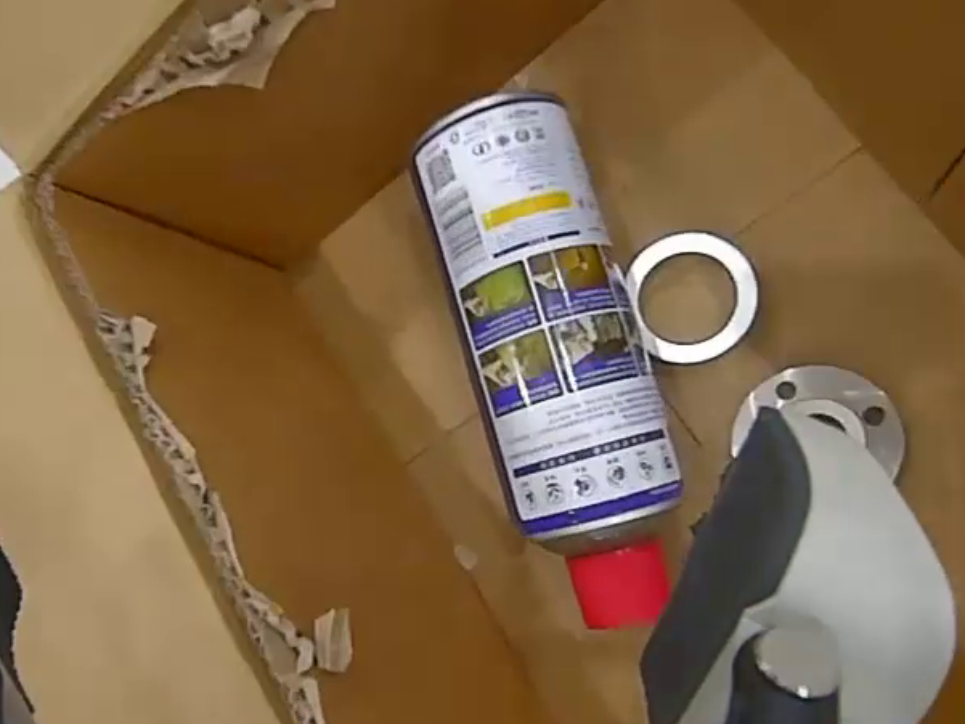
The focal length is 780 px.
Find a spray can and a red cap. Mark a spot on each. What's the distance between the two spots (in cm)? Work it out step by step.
Spray can: pixel (569, 398), depth ≈ 26.7 cm
Red cap: pixel (618, 586), depth ≈ 27.7 cm
Offset in the image plane ≈ 7.0 cm
Depth offset = 27.7 - 26.7 = 1.0 cm
Total distance = √(offset in the image plane² + depth offset²) = √(7.0² + 1.0²) = 7.1 cm
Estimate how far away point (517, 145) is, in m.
0.282
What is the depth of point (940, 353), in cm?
27.6
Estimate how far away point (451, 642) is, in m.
0.287
